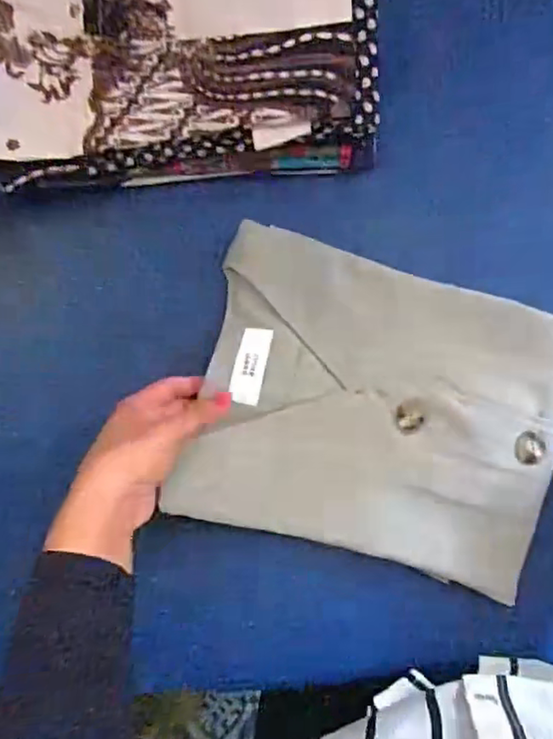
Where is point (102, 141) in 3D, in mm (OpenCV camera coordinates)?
(-133, -177, 477)

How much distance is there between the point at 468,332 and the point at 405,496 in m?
0.141

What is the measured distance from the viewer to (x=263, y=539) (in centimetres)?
45.3

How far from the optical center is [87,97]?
48.0 cm

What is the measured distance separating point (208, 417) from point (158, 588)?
123mm

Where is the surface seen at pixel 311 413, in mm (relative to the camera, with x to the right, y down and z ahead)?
(30, 35, 467)

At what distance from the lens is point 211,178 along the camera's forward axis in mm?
508

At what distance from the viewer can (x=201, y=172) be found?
500mm

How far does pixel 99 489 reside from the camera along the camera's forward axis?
15.68 inches

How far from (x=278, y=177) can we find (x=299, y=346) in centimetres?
15.2

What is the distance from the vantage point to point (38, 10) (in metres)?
0.478

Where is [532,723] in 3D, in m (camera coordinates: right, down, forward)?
(0.125, 0.172, 0.273)

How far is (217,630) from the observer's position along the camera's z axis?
1.399 feet

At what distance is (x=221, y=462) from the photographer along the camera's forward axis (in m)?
0.453

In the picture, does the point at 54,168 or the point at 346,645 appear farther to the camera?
the point at 54,168

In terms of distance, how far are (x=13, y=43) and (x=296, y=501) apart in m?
0.417

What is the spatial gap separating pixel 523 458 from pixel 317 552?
175mm

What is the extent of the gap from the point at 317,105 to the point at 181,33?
11.6 centimetres

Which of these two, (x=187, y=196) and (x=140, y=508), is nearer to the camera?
(x=140, y=508)

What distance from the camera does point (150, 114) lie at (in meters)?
0.469

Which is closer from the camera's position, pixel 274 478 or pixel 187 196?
pixel 274 478
